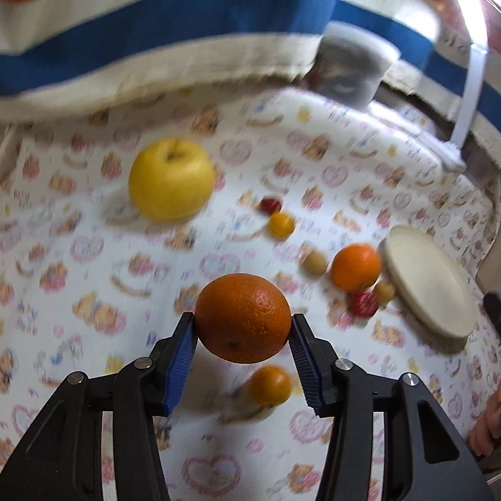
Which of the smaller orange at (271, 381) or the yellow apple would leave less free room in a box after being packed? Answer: the yellow apple
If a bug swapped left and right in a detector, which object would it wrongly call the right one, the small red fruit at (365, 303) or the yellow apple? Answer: the yellow apple
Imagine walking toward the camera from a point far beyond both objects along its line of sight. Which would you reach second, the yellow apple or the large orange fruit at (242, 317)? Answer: the large orange fruit
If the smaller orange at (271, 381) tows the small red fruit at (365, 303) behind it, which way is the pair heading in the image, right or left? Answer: left
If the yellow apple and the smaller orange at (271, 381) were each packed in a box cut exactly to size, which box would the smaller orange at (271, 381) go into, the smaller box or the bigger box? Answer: the smaller box
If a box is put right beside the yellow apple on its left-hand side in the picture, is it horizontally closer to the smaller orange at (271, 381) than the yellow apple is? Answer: no
